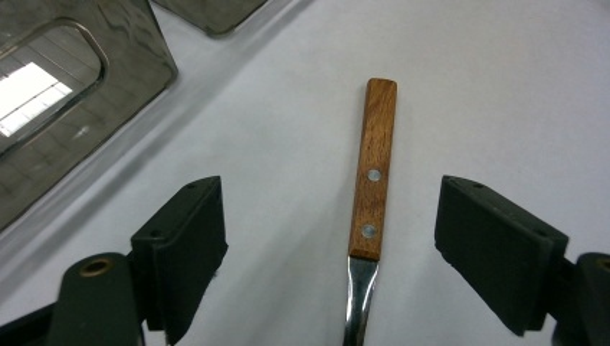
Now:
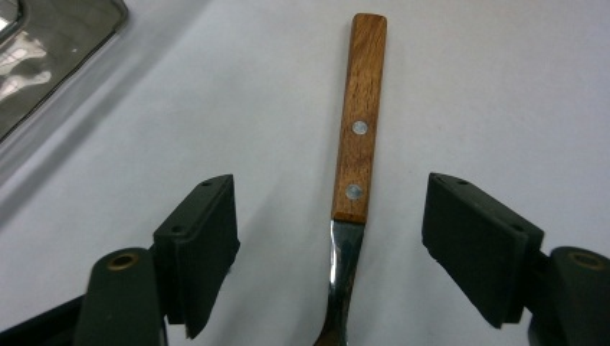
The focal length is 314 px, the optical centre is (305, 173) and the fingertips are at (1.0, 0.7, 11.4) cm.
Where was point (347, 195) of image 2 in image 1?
[363, 234]
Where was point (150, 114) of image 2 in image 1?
[190, 156]
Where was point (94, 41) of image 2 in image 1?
[148, 95]
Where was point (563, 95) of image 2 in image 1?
[555, 152]
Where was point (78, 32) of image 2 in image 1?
[137, 88]
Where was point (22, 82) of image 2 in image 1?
[88, 129]
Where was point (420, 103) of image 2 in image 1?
[427, 155]
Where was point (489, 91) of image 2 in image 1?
[488, 146]
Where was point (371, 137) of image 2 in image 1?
[384, 184]
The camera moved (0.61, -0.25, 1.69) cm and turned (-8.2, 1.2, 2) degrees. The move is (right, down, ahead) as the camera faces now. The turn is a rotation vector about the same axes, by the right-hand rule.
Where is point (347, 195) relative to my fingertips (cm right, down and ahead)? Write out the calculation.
Same point in image 1: (363, 234)
Lens distortion: small, but the point shifts too little to triangulate reliably
Depth ≈ 11.6 cm
Right of the camera = (x − centre x) × depth / focal length = (347 − 305) × 11.6 / 314 = 1.6 cm
Down from the camera = (y − centre y) × depth / focal length = (195 − 173) × 11.6 / 314 = 0.8 cm
From the fingertips = (right, down, depth) − fingertips = (1.6, 0.8, 11.6) − (1.0, 0.7, 11.4) = (0.6, 0.1, 0.2) cm
Between the fingers? yes
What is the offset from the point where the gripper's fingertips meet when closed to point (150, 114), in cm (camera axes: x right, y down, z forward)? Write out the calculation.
Same point in image 1: (190, 156)
Lens distortion: small
With the camera's turn undone = (190, 156) rotated by (8.2, -1.2, -2) degrees = (179, 114)
Parallax in x = 179 − 150 = 29 px
Pixels from centre = 179 − 305 = -126 px
Depth = (focal length × move right − pixels from centre × move ahead) / parallax = (314 × 0.61 − (-126) × 1.69) / 29 = (191.54 − (-212.94)) / 29 = 404.48 / 29 = 13.9 cm
Right of the camera = (x − centre x) × depth / focal length = (150 − 305) × 13.9 / 314 = -6.9 cm
Down from the camera = (y − centre y) × depth / focal length = (114 − 173) × 13.9 / 314 = -2.6 cm
From the fingertips = (right, down, depth) − fingertips = (-6.9, -2.6, 13.9) − (1.0, 0.7, 11.4) = (-7.9, -3.3, 2.5) cm
Between the fingers? no
